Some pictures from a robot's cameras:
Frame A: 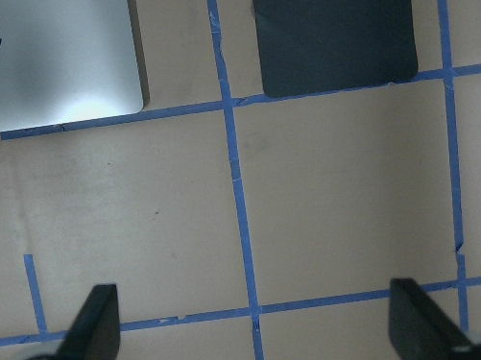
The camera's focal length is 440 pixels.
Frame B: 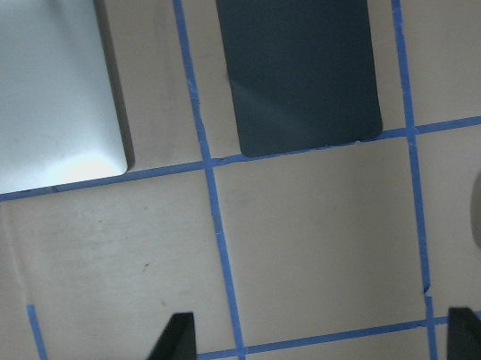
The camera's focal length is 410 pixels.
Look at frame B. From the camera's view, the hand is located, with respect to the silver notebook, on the right.
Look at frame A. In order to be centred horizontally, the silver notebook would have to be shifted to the right.
